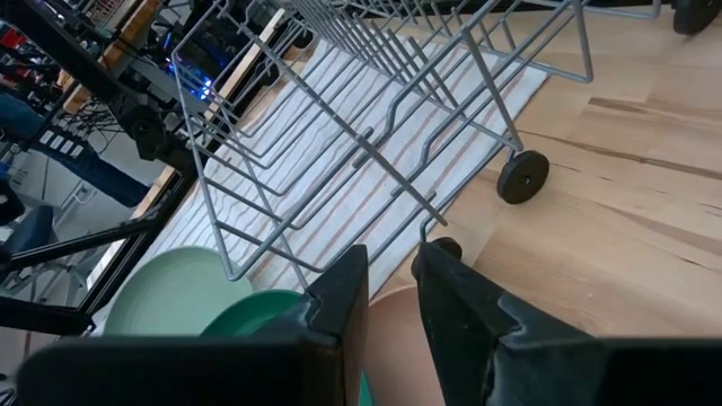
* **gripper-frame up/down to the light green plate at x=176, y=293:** down 202 mm
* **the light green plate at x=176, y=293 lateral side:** left
